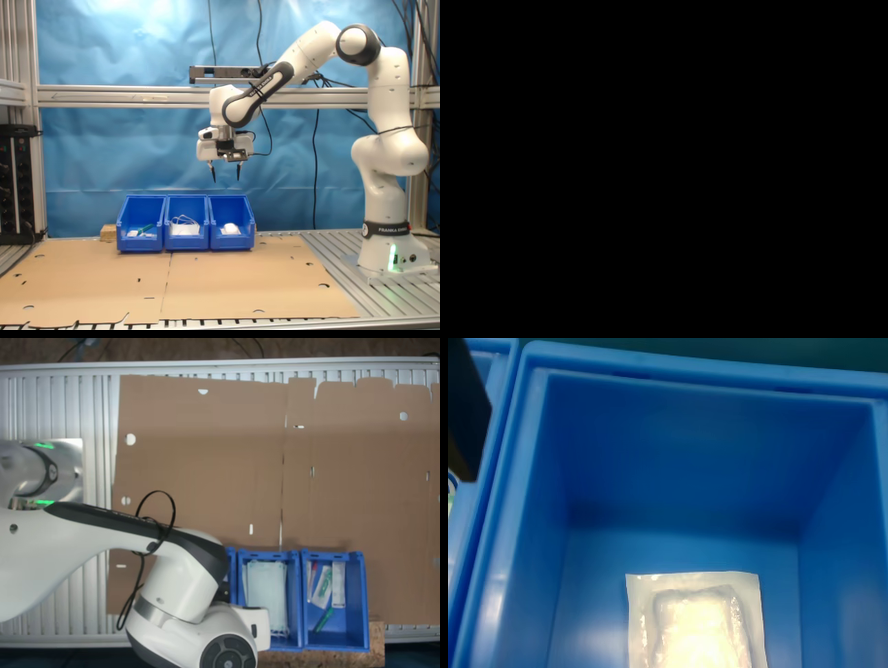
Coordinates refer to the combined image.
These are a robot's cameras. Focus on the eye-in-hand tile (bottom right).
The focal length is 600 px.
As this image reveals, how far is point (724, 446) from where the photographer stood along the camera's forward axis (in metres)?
0.27

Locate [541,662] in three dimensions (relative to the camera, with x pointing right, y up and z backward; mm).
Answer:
(-57, -72, -276)

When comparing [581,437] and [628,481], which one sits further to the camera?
[628,481]

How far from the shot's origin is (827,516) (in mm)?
288

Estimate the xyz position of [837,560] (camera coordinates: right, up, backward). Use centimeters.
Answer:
(7.5, -2.5, -26.8)

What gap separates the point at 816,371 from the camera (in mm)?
239

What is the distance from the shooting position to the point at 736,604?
0.29 meters

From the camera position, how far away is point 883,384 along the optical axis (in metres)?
0.24

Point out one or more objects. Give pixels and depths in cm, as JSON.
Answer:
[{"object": "cotton packet", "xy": [701, 646], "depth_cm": 27.9}, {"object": "blue bin", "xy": [837, 539], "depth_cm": 27.1}]

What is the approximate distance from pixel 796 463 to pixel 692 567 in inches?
3.34

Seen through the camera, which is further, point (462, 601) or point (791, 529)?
point (791, 529)

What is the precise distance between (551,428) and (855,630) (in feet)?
0.48

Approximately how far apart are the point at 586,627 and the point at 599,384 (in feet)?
0.43

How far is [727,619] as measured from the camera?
0.28 metres

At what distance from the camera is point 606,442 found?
27.4 cm

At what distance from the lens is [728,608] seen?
0.29 m

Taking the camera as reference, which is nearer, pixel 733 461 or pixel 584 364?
pixel 584 364

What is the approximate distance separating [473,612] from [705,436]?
125 mm
